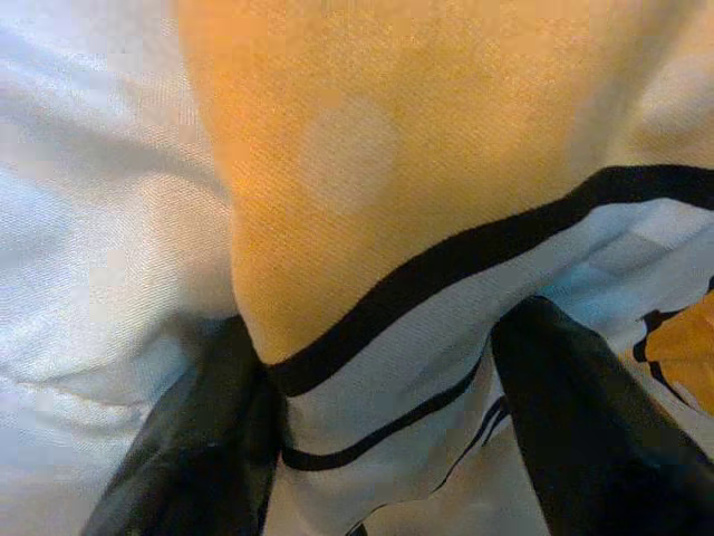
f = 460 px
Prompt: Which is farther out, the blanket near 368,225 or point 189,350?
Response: point 189,350

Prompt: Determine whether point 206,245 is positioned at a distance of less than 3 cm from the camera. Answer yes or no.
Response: no

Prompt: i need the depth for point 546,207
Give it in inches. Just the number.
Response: 2.7

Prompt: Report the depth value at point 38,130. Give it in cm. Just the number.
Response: 6.3

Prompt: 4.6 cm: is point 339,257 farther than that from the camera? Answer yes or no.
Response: yes

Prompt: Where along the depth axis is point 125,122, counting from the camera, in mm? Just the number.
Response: 64

